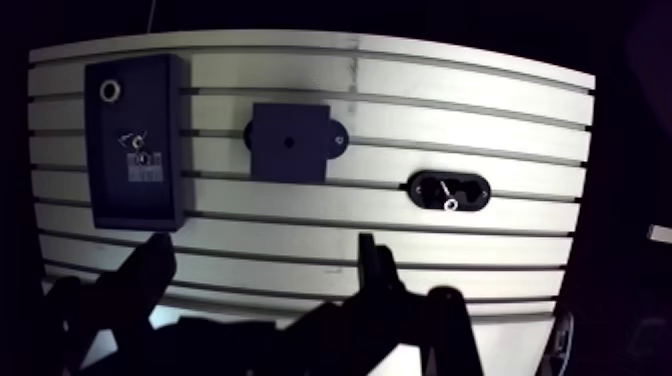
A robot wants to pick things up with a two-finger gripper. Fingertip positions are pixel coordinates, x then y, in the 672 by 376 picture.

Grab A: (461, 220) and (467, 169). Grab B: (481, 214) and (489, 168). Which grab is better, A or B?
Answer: A

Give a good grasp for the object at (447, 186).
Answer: [[451, 217], [459, 170]]

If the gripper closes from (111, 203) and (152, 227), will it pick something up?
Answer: No

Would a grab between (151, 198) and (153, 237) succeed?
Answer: Yes

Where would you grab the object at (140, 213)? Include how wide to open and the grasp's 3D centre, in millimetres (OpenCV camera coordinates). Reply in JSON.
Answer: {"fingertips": [[129, 189], [134, 239]], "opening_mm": 67, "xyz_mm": [-260, 22, 450]}

